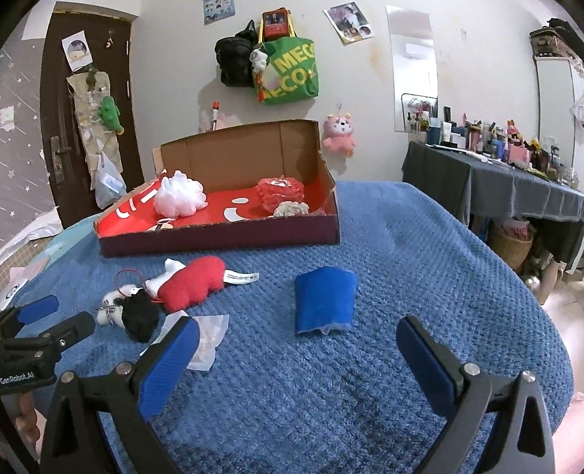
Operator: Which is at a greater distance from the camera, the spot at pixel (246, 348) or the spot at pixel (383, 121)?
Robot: The spot at pixel (383, 121).
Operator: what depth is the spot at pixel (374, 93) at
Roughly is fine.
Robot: 1.13 metres.
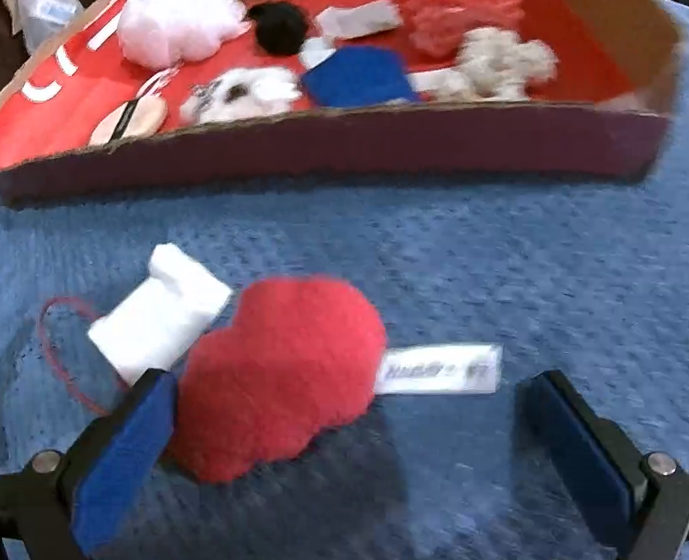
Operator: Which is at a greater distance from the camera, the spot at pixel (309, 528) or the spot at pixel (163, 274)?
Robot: The spot at pixel (163, 274).
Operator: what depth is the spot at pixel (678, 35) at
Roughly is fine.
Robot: 0.08 metres.
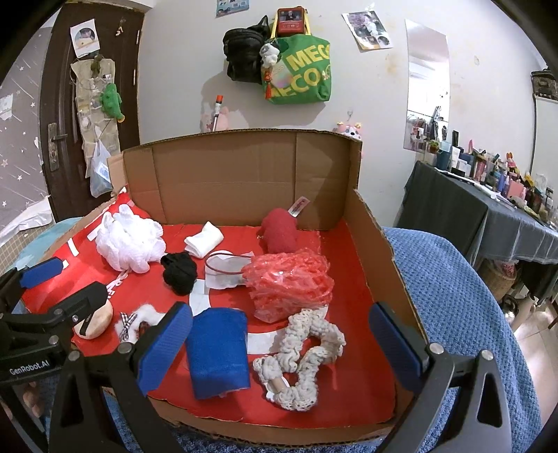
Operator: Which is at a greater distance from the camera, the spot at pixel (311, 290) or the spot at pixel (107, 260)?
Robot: The spot at pixel (107, 260).
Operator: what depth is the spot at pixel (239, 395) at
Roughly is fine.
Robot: 0.11 metres.
